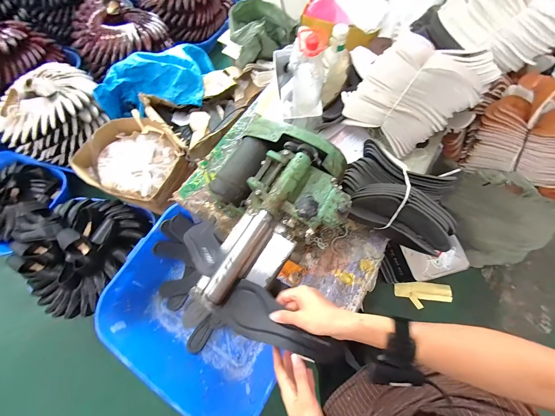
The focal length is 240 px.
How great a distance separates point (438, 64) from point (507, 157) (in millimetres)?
343

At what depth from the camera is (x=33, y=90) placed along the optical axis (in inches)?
44.96

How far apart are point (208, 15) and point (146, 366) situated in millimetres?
1934

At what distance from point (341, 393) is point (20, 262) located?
4.772ft

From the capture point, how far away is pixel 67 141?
1.273 meters

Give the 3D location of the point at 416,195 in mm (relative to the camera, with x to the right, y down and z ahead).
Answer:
(311, -29, 536)

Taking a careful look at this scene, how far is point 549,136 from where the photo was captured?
58.2 cm

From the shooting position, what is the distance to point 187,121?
1.194 metres

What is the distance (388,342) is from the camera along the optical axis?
0.317 metres

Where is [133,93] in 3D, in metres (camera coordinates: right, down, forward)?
(-0.726, -0.578, 1.211)

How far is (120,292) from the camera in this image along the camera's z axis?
779 mm

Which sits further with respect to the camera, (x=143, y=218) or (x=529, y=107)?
(x=143, y=218)

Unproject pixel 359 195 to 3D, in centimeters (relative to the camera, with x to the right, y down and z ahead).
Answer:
(18.6, -2.8, 54.5)

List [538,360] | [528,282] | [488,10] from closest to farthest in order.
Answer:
[538,360], [488,10], [528,282]

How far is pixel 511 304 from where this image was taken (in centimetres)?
119.6

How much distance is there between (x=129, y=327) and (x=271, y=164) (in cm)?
72.5

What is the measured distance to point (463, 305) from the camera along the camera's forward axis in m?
1.320

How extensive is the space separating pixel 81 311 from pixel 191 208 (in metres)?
0.839

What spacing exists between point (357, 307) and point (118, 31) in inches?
69.32

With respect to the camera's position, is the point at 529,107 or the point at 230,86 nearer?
the point at 529,107

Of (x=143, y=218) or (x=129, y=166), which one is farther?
(x=143, y=218)

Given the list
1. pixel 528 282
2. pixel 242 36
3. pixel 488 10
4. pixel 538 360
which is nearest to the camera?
pixel 538 360

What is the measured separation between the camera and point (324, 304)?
36.2 centimetres
